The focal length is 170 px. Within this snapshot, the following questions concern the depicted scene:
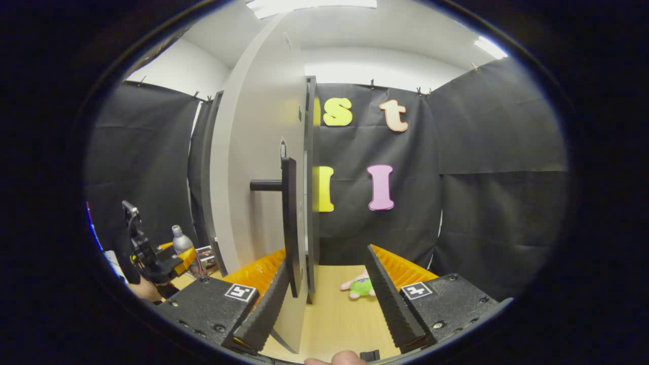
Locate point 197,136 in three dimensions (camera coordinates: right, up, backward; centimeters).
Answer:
(-79.9, 35.3, -72.4)

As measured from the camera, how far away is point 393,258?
0.363 feet

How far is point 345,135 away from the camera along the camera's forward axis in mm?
777

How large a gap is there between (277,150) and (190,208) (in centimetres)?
98.4

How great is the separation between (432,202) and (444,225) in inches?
6.33

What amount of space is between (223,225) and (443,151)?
0.930m

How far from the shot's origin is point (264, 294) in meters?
0.068

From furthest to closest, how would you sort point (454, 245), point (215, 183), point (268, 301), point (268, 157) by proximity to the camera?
point (454, 245) → point (268, 157) → point (215, 183) → point (268, 301)

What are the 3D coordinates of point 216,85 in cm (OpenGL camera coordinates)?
(-83.1, 86.4, -77.2)

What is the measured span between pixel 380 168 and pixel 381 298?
724mm

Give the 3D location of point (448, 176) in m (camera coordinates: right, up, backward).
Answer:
(0.614, 0.055, -0.646)

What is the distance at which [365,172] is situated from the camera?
760 mm

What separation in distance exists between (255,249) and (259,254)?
1.1cm

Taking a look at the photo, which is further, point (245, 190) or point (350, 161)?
point (350, 161)

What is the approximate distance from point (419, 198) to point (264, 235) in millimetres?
778

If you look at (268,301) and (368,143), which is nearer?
(268,301)

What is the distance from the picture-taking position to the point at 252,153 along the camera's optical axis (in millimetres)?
128

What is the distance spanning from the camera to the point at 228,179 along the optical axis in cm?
9.7

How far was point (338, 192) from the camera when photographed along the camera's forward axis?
77.2 centimetres

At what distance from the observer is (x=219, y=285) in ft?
0.198

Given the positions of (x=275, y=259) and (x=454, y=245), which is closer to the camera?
(x=275, y=259)

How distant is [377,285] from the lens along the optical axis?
0.307ft

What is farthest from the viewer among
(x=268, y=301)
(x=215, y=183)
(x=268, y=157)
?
(x=268, y=157)
